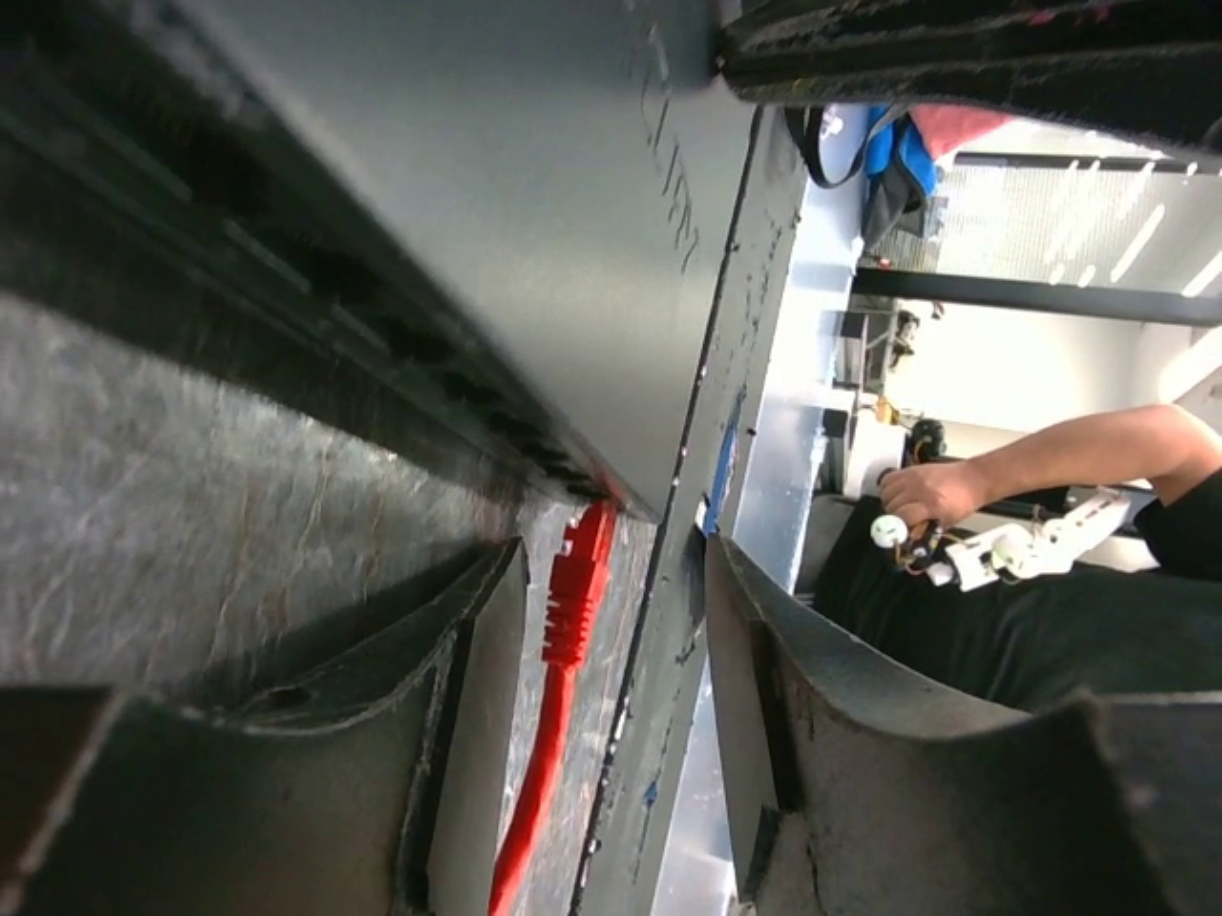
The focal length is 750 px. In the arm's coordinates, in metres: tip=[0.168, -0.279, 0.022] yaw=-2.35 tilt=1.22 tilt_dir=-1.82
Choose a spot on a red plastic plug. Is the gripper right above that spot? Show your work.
Red plastic plug: pixel (579, 584)
Where the gripper would land: (590, 549)
Gap right in the picture ≈ -0.004 m
Gap up in the picture ≈ -0.006 m
Picture right, in the arm's axes = (cos(yaw), sin(yaw)) = (cos(-2.35), sin(-2.35)) = (-0.703, -0.711)
Picture up, in the arm's axes = (-sin(yaw), cos(yaw)) = (0.711, -0.703)
Move = gap right × picture right + gap up × picture up = -0.004 × (-0.703, -0.711) + (-0.006) × (0.711, -0.703) = (-0.001, 0.007) m
New position = tip + move = (0.168, -0.279) + (-0.001, 0.007) = (0.167, -0.272) m
Length of the move = √((-0.001)² + 0.007²) = 0.007 m
Lined up (within 0.02 m)? 0.007 < 0.02, so yes
